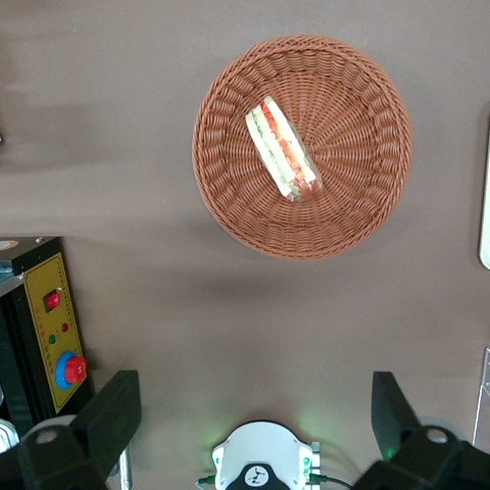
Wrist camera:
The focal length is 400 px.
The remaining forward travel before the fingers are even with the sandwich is 34cm.
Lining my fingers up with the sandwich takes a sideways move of 1cm right.
